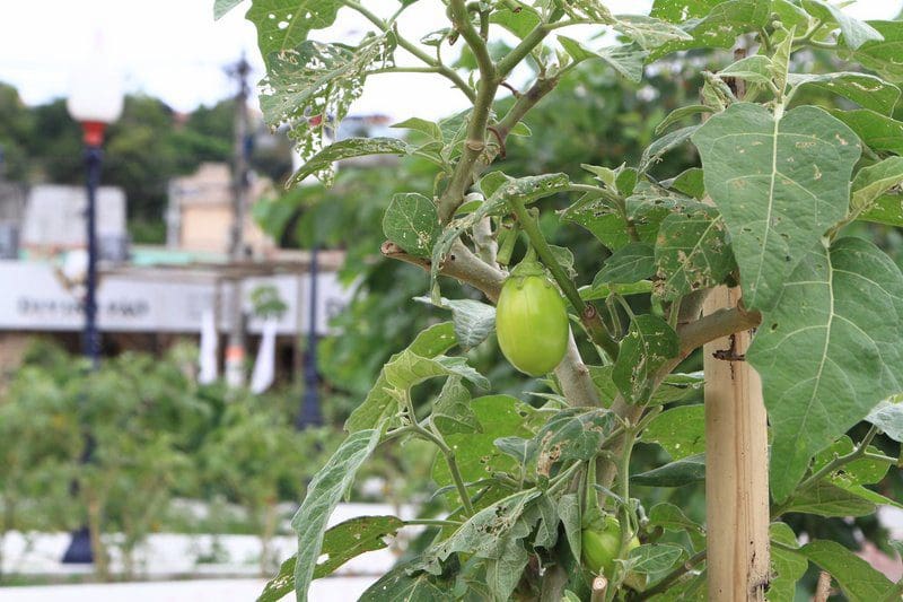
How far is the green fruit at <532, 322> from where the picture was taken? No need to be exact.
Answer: ~96 cm
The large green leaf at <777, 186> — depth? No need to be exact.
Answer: ~91 cm
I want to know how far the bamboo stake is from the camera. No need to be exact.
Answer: ~100 cm
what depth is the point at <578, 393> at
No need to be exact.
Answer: ~101 cm
